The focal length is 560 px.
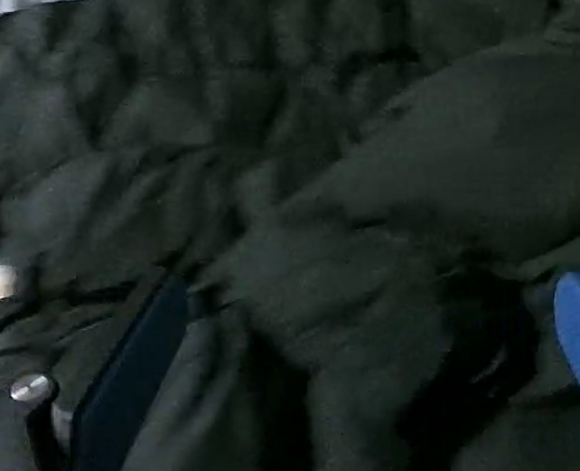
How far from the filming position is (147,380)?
101 millimetres

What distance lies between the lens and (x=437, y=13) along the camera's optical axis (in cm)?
36.4

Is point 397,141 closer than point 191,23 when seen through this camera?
Yes

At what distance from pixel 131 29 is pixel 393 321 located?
28.9 cm

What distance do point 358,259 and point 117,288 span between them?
0.118m

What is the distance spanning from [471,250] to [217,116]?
17.6cm

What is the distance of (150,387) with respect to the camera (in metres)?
0.102

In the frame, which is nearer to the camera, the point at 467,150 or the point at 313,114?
the point at 467,150

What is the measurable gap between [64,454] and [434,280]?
0.178 m

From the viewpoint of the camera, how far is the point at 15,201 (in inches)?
12.29

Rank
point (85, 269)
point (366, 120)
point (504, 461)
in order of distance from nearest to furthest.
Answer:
point (504, 461) → point (85, 269) → point (366, 120)

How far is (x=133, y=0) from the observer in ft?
1.272

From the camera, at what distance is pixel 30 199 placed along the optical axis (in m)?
0.303

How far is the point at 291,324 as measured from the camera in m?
0.236

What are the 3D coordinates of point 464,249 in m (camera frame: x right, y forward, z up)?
(0.074, 0.232, -0.007)

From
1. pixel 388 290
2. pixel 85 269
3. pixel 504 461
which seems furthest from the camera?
pixel 85 269

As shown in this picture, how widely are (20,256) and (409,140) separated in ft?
0.710

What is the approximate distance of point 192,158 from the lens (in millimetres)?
298

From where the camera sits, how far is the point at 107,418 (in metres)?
0.085

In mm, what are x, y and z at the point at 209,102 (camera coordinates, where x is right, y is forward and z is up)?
(-52, 339, 81)

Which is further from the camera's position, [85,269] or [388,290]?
[85,269]

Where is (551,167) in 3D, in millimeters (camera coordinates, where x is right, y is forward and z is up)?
(114, 223, 27)

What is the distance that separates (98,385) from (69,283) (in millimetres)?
202
